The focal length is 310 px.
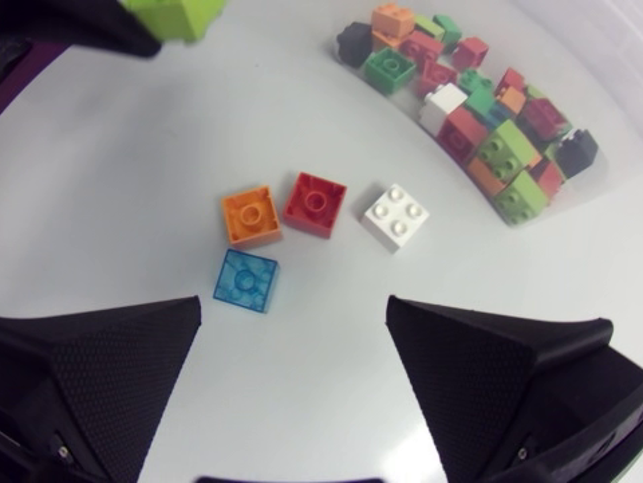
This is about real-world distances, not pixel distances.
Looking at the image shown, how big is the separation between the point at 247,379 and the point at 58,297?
0.583ft

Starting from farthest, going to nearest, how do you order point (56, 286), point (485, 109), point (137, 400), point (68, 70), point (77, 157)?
point (68, 70), point (77, 157), point (56, 286), point (485, 109), point (137, 400)

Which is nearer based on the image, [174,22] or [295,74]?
[174,22]

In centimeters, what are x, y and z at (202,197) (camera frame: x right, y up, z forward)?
(-8.7, 3.2, 21.0)

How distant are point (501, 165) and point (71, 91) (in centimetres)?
45.7

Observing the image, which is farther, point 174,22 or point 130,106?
point 130,106

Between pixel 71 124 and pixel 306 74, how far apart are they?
0.262 m

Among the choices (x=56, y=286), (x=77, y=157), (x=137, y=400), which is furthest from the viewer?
(x=77, y=157)

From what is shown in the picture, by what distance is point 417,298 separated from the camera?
0.194 m

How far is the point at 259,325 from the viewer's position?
0.613 feet

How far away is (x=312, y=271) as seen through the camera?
0.648ft

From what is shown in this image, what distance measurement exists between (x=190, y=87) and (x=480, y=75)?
0.243 meters

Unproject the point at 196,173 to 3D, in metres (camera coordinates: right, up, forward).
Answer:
(-0.095, 0.052, 0.215)

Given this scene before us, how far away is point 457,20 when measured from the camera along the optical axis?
0.122m

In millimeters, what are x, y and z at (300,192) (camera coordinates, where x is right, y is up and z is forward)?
(-14, 32, 200)

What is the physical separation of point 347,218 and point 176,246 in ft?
0.403

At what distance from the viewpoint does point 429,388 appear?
7.7 centimetres

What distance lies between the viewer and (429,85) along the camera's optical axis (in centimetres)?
18.5

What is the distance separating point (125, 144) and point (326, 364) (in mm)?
247

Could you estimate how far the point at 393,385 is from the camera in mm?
178

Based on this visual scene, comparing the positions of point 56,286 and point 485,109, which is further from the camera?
point 56,286

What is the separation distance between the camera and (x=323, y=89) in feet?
0.788

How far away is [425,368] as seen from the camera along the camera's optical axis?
0.080m
